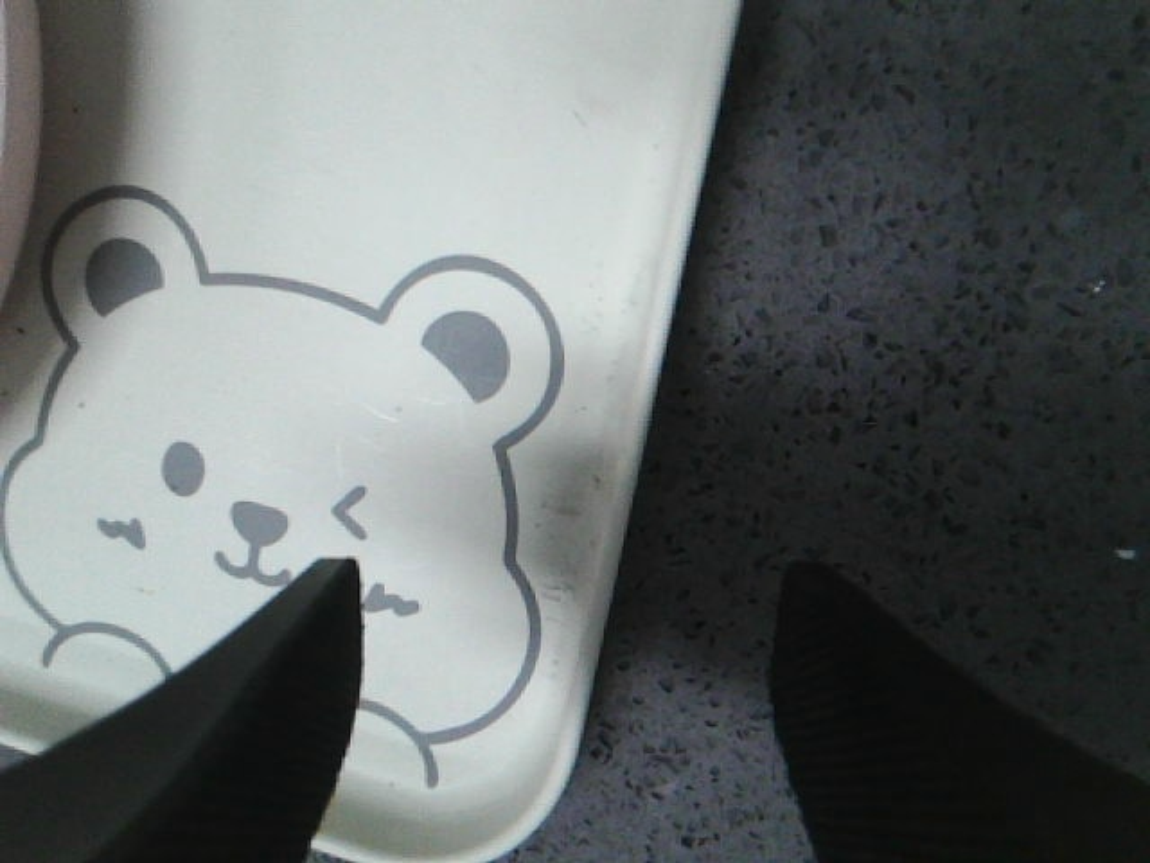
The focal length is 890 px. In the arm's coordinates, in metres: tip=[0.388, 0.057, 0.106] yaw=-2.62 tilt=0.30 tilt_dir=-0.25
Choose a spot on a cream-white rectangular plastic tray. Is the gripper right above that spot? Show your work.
Cream-white rectangular plastic tray: pixel (342, 297)
Where the gripper would land: (615, 542)
Error right in the image ≈ -0.050 m
Error up in the image ≈ 0.041 m
Image right, in the arm's axes = (cos(yaw), sin(yaw)) = (cos(-2.62), sin(-2.62)) = (-0.867, -0.498)
Image up, in the arm's axes = (-sin(yaw), cos(yaw)) = (0.498, -0.867)
Move = error right × image right + error up × image up = -0.050 × (-0.867, -0.498) + 0.041 × (0.498, -0.867) = (0.064, -0.011) m
Target = tip + move = (0.388, 0.057) + (0.064, -0.011) = (0.452, 0.046) m
Distance to move = √(0.064² + (-0.011)²) = 0.065 m
Lined up (within 0.02 m)? 0.065 ≥ 0.02, so no
